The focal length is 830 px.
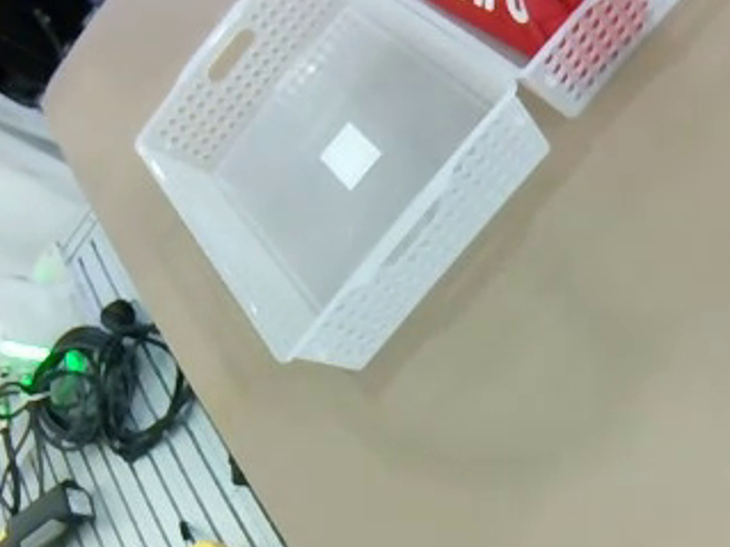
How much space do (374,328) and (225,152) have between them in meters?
0.262

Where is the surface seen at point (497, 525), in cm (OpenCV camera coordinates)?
(7.4, 14.2, 45.1)

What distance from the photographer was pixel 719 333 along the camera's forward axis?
1.342 ft

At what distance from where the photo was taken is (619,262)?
18.09 inches

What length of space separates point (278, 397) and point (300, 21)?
31.0 centimetres

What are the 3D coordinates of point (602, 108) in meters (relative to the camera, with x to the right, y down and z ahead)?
(0.146, -0.105, 0.499)

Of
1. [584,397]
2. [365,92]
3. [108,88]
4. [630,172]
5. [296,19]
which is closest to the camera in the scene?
[584,397]

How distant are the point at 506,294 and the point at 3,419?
0.732 m

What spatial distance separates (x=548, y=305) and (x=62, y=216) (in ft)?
6.239

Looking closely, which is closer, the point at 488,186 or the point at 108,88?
the point at 488,186

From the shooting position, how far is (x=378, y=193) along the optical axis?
58.8cm

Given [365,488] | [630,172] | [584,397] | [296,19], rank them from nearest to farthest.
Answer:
[584,397], [630,172], [365,488], [296,19]

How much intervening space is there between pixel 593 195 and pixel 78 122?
64.8 cm

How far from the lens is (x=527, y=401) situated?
46.6 cm

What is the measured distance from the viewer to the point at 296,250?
24.37 inches

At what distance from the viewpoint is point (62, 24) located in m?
3.041

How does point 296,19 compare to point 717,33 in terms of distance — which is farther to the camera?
point 296,19

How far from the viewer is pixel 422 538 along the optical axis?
479mm

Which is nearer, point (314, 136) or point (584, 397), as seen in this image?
point (584, 397)

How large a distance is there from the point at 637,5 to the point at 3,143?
1.976m

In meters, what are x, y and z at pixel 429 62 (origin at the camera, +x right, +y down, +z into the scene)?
(0.045, -0.156, 0.601)

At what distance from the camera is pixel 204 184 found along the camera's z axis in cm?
67.3

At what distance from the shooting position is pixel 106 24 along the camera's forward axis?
3.169 ft
